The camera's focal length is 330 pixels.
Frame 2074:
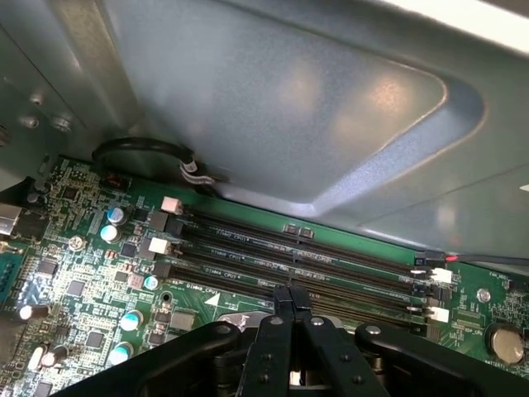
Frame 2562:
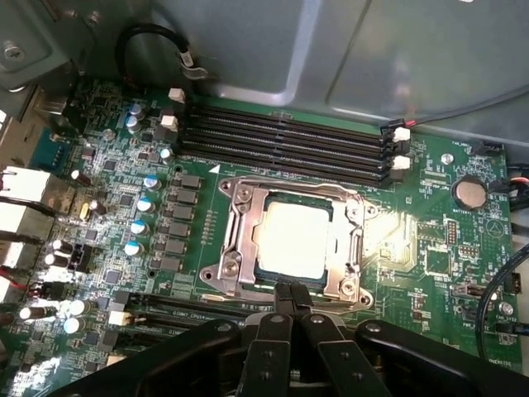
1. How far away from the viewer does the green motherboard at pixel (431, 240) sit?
20.5 cm
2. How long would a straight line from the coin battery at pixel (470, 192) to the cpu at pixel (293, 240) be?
12.3 cm
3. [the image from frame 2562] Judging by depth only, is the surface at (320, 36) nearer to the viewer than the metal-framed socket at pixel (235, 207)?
Yep
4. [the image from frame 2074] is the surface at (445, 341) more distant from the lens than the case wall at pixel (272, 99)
Yep
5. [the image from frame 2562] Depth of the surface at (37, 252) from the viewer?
18.5 cm
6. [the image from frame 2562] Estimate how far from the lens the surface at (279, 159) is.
21.2 cm
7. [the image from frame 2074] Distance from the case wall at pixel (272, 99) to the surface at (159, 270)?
9.8 cm
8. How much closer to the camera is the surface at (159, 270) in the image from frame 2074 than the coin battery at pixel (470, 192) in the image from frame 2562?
6.4 cm
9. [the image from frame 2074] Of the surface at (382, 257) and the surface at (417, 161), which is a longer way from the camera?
The surface at (382, 257)
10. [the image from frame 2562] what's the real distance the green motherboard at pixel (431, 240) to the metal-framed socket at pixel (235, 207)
12.5 cm
